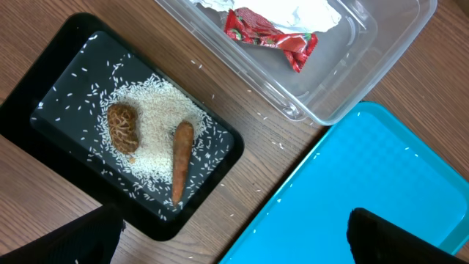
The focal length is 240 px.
The lateral and vertical move bringing the gripper in line with the black tray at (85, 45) is 20.1 centimetres left and 3.8 centimetres up.
Looking through the camera, the black tray is about 31.6 centimetres away.
The brown food chunk at (121, 113) is located 26.6 centimetres from the end effector's fingertips.
